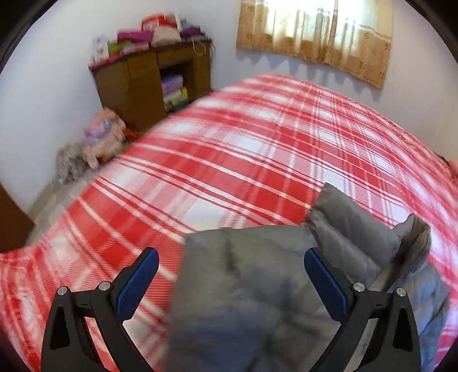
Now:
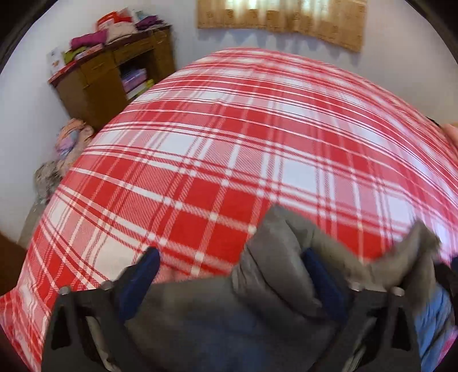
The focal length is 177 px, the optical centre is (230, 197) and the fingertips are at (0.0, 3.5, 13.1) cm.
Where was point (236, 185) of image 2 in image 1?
[296, 179]
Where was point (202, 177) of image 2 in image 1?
[273, 170]
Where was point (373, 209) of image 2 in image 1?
[381, 210]
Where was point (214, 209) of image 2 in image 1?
[283, 191]
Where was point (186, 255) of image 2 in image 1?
[267, 215]
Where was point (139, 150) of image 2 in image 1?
[219, 142]
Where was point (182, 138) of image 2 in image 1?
[253, 142]
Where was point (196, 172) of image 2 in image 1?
[268, 166]
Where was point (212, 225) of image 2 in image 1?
[283, 200]
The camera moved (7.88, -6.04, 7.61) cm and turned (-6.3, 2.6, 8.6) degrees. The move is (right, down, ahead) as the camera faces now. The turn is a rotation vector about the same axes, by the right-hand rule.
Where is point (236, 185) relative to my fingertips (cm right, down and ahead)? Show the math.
Same point in image 1: (296, 179)
Lens distortion: too large to triangulate
Estimated depth ≈ 19.2 cm
Right of the camera = (x − centre x) × depth ÷ focal length = (236 − 230) × 19.2 ÷ 177 = 0.7 cm
Down from the camera = (y − centre y) × depth ÷ focal length = (185 − 197) × 19.2 ÷ 177 = -1.3 cm
Offset = (right, down, depth) − fingertips = (0.7, -1.3, 19.2) − (0.0, 3.5, 13.1) = (0.7, -4.8, 6.1) cm
Would closing now pinch that exact spot? no
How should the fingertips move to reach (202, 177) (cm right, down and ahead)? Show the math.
Same point in image 1: (273, 170)
Lens distortion: small
With the camera's turn undone = (273, 170) rotated by (6.3, -2.6, -8.6) degrees = (260, 144)
Disparity in x = 260 − 202 = 58 px
Pixels from centre = 260 − 230 = 30 px
Depth = (focal length × move right − pixels from centre × move ahead) ÷ disparity = (177 × 7.88 − 30 × 7.61) ÷ 58 = (1394.76 − 228.3) ÷ 58 = 1166.46 ÷ 58 = 20.1 cm
Right of the camera = (x − centre x) × depth ÷ focal length = (202 − 230) × 20.1 ÷ 177 = -3.2 cm
Down from the camera = (y − centre y) × depth ÷ focal length = (177 − 197) × 20.1 ÷ 177 = -2.3 cm
Offset = (right, down, depth) − fingertips = (-3.2, -2.3, 20.1) − (0.0, 3.5, 13.1) = (-3.2, -5.8, 7.0) cm
Would closing now pinch that exact spot? no
